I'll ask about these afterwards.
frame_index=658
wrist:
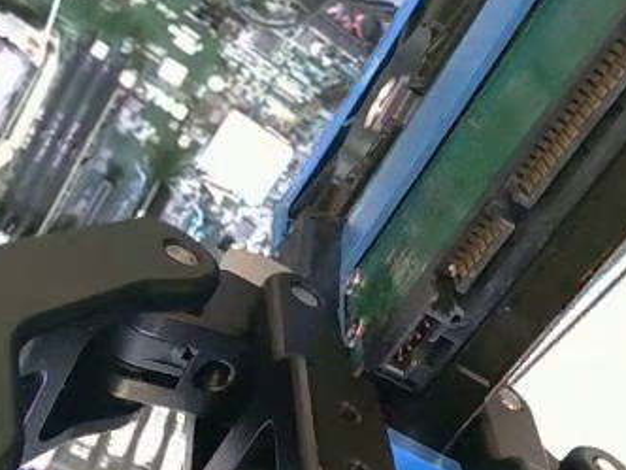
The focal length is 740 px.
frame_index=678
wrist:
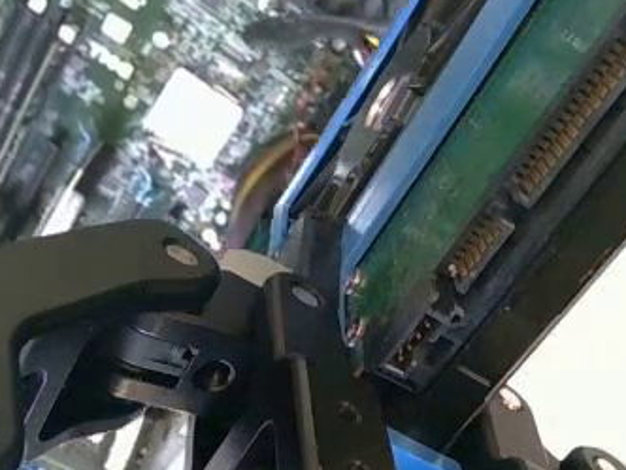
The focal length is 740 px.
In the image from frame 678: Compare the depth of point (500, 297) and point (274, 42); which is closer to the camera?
point (500, 297)
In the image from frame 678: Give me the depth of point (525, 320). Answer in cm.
10.4 centimetres
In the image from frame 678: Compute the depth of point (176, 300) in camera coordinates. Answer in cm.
9.6 centimetres
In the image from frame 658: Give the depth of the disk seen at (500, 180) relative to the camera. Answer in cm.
10.1 centimetres
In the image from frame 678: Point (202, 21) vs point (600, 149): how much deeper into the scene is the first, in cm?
34.2 centimetres
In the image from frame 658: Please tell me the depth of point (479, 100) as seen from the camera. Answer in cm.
11.7 centimetres
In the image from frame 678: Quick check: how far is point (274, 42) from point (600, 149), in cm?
36.2 centimetres
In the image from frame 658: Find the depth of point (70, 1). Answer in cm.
43.9 centimetres
